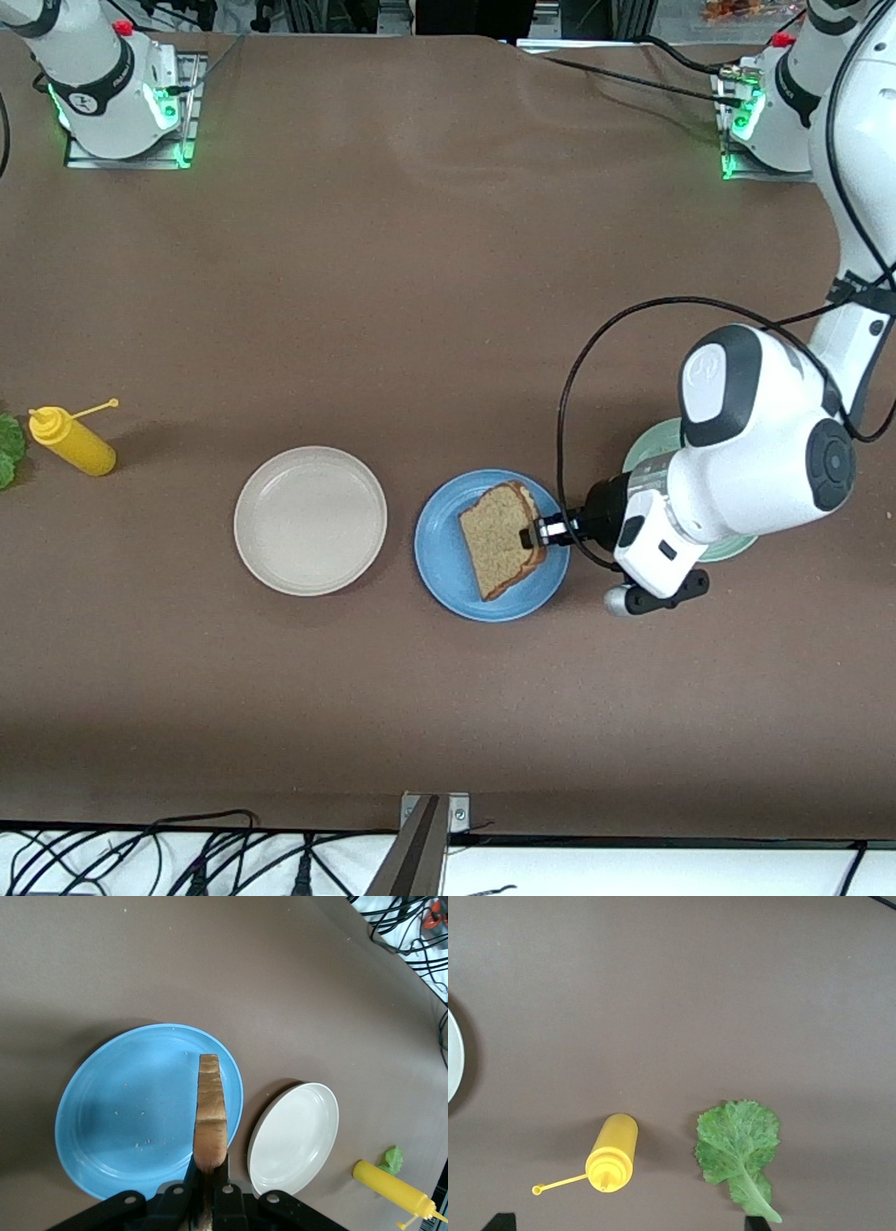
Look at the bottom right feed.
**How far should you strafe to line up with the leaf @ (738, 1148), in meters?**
I'd say 0.115 m to the right.

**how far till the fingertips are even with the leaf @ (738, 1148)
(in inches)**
About 13.1 in, forward only.

